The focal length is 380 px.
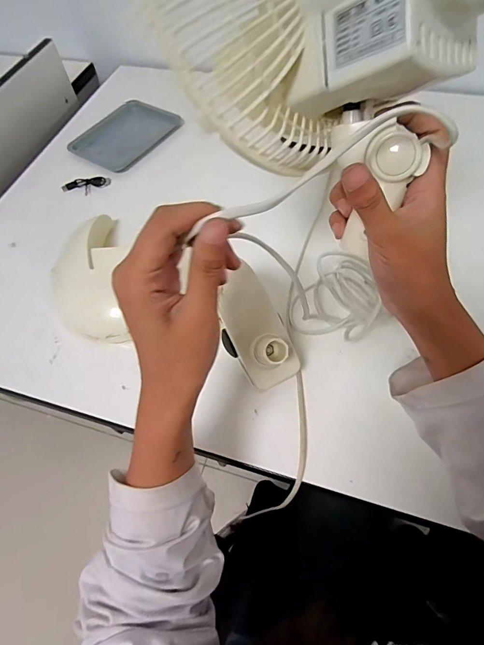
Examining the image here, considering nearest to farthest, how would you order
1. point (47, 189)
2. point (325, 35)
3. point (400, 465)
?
1. point (325, 35)
2. point (400, 465)
3. point (47, 189)

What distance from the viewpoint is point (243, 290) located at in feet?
1.23

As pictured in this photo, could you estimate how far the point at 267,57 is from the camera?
210 mm

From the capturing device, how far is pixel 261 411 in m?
0.40

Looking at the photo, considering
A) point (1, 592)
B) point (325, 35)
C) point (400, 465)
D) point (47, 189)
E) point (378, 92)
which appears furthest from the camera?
point (1, 592)

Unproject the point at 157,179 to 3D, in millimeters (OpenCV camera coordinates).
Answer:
(-135, -230, 614)

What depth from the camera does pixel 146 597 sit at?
248 mm

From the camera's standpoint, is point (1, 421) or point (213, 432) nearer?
point (213, 432)

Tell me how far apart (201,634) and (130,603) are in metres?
0.07

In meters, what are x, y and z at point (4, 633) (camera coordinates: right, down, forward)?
(-0.748, 0.981, 1.205)

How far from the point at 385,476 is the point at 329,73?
1.057ft

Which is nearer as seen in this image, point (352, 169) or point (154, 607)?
point (352, 169)

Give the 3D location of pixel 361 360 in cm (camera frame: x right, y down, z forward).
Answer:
(12.7, 4.1, 40.7)

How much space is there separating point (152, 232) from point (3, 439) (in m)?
1.32

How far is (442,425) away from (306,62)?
0.26 meters

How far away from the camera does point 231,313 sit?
1.237 feet

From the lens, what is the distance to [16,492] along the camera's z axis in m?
1.24

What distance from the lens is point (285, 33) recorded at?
0.21m

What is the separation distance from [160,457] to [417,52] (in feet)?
0.84

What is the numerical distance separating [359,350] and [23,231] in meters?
0.50

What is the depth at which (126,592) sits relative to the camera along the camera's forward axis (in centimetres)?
24.8

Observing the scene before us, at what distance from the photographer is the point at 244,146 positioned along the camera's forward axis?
246mm

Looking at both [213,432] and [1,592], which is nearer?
[213,432]
